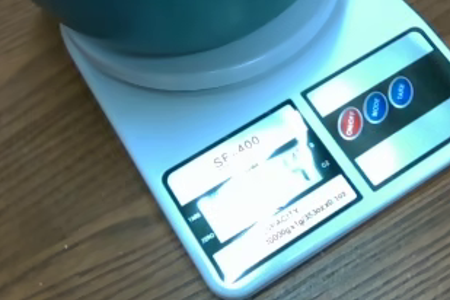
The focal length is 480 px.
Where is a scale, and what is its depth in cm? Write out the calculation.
Position in the image: (289, 127)
Opposite edges: (140, 171), (410, 7)
Size in pixels = √((410 - 140)² + (171 - 7)²) = 316 px
Physical size ≈ 15.0 cm
Depth = focal length · physical size / size in pixels = 480 · 15.0 / 316 = 22.8 cm
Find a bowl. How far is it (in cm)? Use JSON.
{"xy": [179, 9], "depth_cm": 16.0}
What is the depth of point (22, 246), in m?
0.217
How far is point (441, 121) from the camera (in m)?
0.211
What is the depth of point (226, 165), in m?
0.204
